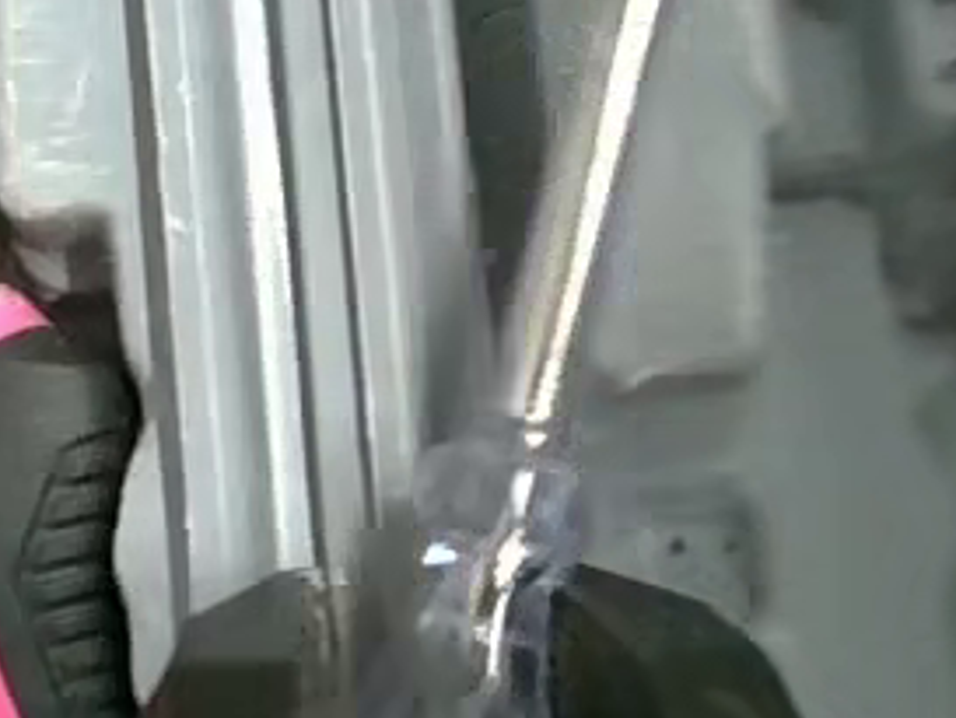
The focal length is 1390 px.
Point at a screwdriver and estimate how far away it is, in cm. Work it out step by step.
Pixel: (453, 691)
Edge pixels: (418, 480), (583, 512)
Span in the image = sqrt((583 - 418)**2 + (512 - 480)**2) = 168 px
Physical span ~ 1.3 cm
Depth = focal length * physical span / span in the image = 1390 * 1.3 / 168 = 10.8 cm
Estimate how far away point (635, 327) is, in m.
0.106
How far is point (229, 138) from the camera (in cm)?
10.9
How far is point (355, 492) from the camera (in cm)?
10.5
